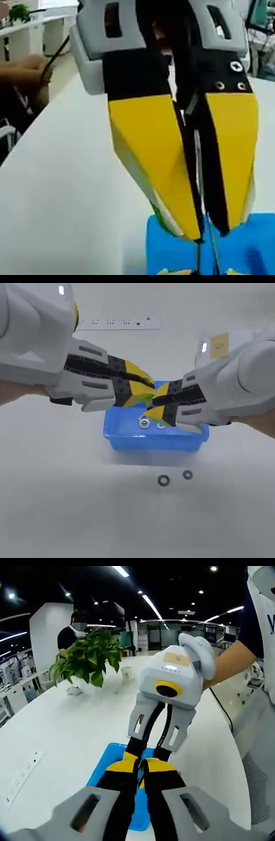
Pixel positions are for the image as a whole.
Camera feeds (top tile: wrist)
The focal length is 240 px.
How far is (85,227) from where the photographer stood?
232mm

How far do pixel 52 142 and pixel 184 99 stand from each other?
314mm

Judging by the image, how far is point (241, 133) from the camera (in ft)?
0.24

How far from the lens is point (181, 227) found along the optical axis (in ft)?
0.22

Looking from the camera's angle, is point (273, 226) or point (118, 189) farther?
point (118, 189)

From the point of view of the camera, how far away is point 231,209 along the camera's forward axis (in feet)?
0.22

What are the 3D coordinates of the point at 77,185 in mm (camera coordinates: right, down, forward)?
(-76, 56, 284)

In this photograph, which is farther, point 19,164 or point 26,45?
point 26,45

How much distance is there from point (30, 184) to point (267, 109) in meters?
0.52

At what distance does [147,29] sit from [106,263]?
191 mm

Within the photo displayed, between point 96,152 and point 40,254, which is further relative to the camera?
point 96,152

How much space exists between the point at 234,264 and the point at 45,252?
18.5 cm

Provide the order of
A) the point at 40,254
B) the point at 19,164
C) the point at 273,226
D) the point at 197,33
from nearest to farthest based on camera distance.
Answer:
the point at 197,33 → the point at 273,226 → the point at 40,254 → the point at 19,164

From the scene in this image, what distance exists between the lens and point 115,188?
0.924ft

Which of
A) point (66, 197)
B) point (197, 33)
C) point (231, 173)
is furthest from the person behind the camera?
point (66, 197)

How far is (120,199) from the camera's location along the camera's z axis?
0.876 feet

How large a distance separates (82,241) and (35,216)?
68 millimetres

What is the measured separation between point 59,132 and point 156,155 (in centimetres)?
34.6

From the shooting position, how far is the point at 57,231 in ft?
0.74

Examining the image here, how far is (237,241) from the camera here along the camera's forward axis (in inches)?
7.56

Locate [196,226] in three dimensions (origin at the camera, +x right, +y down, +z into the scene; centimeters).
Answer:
(1.7, 2.7, 6.8)

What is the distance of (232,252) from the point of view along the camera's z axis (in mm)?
196

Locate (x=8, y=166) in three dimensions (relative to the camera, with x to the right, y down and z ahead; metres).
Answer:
(-0.196, 0.035, 0.314)
